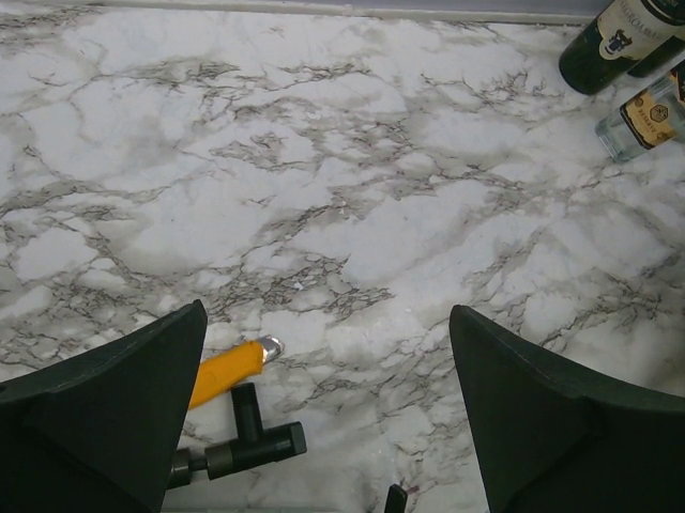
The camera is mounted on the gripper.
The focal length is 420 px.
**Tell me if the point at (x=468, y=82) is nearer to the camera than 38 cm.**
Nope.

**Tell me if the point at (x=200, y=92) is nearer to the camera than 60 cm.**
Yep.

**Tell me if the point at (x=578, y=469) is nearer to the camera than 9.1 cm.**
Yep.

**Tell me if the point at (x=370, y=94) is nearer to the camera than 90 cm.**
Yep.

